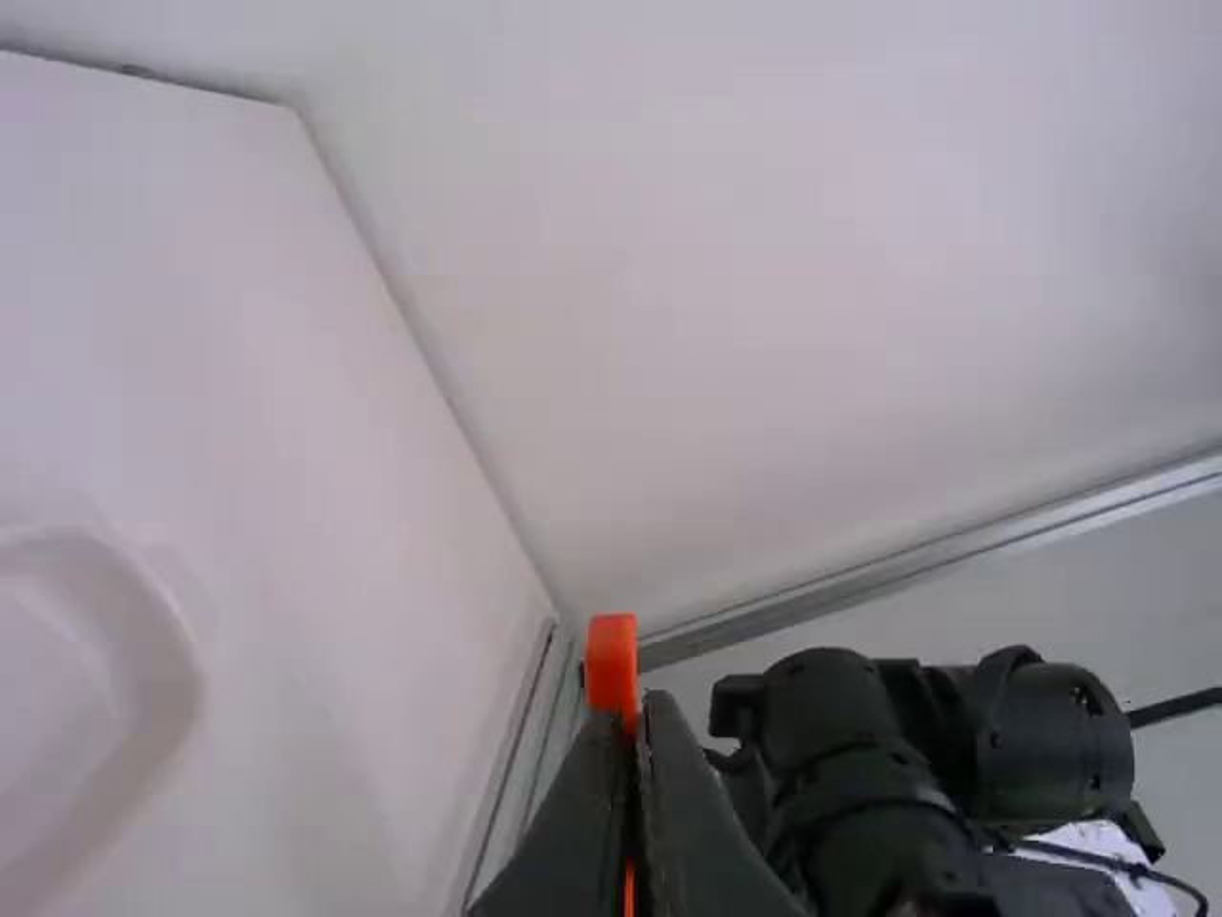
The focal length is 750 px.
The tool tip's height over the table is 0.34 m.
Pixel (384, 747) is 0.00 m above the table.
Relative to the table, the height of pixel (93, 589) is 0.02 m.
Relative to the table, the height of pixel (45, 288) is 0.00 m.
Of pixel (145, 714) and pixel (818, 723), pixel (145, 714) is lower.
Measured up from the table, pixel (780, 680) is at 0.34 m.
